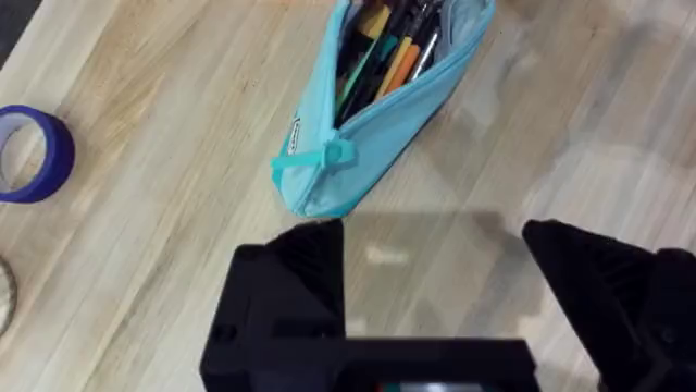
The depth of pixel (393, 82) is 331 mm.
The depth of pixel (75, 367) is 380 mm.
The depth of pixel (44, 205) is 403 mm.
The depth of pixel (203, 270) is 374 mm.
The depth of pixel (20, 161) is 413 mm.
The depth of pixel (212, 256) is 375 mm.
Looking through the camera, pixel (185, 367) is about 366 mm away.
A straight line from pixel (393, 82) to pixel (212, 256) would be 229 mm long.
